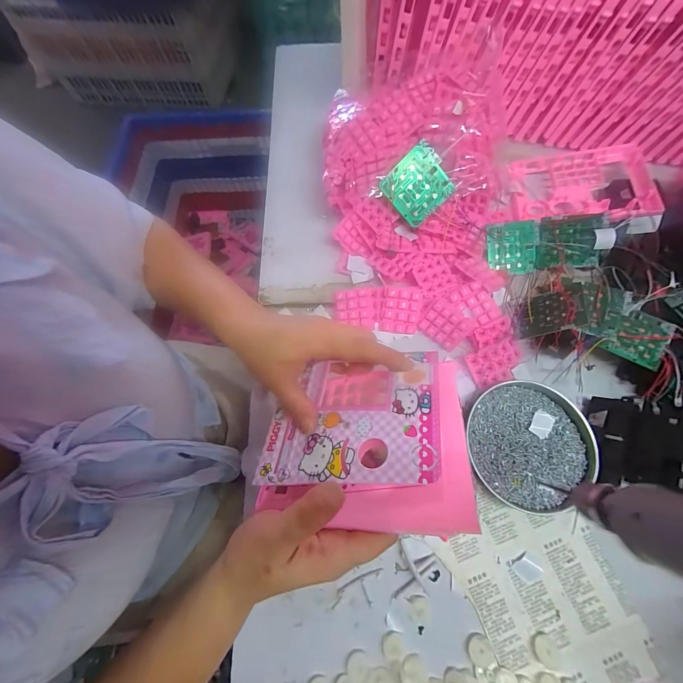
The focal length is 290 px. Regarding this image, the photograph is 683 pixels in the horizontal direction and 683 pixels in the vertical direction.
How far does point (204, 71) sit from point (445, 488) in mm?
1996

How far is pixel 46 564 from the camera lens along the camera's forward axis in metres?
0.174

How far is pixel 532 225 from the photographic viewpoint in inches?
15.95

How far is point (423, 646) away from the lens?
28.3cm

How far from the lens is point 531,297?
39.5cm

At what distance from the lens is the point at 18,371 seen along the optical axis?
16.8cm

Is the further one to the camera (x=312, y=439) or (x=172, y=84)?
(x=172, y=84)

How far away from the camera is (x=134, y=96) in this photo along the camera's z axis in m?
1.553

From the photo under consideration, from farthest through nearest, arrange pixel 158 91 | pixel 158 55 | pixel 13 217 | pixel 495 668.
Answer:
pixel 158 91 > pixel 158 55 > pixel 495 668 > pixel 13 217

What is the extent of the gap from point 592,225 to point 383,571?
48.3 centimetres

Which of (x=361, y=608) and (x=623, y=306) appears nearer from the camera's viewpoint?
(x=361, y=608)

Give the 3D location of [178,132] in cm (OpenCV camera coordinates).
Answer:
(-52.2, -67.2, 94.1)

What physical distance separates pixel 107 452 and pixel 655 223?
616 mm

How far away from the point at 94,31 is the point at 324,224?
1.867 meters

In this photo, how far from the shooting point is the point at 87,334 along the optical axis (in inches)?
8.16

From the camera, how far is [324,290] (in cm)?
40.5

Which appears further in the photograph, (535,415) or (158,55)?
(158,55)

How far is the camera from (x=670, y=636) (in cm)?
28.1

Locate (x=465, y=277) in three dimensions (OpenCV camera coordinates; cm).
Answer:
(16.7, -8.6, 39.4)

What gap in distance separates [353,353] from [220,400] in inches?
10.49

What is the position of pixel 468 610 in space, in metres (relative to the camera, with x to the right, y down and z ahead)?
(0.127, 0.269, 0.293)

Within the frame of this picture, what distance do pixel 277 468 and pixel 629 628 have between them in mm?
380

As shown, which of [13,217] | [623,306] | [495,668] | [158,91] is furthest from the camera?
[158,91]
